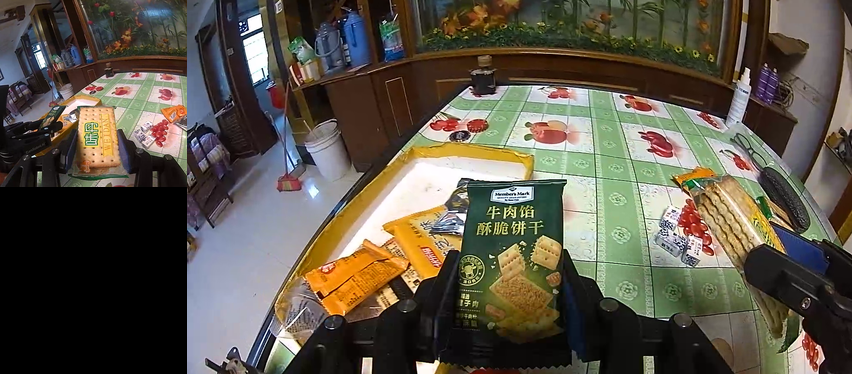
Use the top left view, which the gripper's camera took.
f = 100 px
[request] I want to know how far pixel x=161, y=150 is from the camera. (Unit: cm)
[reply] about 16.9 cm
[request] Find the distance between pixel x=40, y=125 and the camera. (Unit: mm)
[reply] about 193 mm
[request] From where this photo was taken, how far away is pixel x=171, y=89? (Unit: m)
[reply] about 0.358 m
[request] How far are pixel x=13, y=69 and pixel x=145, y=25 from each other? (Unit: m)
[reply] about 5.195 m
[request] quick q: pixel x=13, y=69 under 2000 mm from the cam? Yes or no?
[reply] no
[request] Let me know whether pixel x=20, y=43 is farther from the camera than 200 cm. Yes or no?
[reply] yes
